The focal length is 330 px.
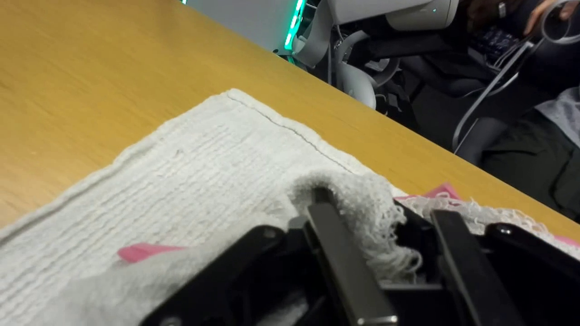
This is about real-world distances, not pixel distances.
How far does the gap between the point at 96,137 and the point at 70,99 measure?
0.04 meters

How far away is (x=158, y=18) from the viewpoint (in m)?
0.30

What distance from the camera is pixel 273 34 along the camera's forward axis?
1.467 feet

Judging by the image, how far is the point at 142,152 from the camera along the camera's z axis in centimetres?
19.2

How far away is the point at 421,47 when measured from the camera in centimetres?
44.3

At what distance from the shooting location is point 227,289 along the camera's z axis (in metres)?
0.09

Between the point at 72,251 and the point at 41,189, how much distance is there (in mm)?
39

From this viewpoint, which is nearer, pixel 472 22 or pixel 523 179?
pixel 523 179

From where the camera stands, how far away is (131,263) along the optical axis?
0.14 m

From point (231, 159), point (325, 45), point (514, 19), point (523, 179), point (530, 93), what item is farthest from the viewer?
point (514, 19)

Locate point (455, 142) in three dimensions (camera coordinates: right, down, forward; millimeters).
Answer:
(474, -65, 964)

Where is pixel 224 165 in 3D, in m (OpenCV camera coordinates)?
(-0.041, 0.000, 0.205)

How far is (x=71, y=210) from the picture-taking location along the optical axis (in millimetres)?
156

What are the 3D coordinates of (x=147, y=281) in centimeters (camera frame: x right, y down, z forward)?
(-5.6, 4.5, 12.9)

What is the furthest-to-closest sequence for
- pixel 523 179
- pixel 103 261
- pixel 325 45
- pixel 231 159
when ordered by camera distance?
pixel 523 179, pixel 325 45, pixel 231 159, pixel 103 261

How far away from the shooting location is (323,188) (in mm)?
151

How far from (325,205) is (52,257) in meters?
0.12

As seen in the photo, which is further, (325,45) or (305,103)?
(325,45)

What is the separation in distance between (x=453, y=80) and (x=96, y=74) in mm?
1181

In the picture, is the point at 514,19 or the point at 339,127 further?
the point at 514,19

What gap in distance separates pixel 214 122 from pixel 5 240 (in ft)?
0.41

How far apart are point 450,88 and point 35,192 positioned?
1.24 m

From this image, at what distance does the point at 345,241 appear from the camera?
0.349 feet
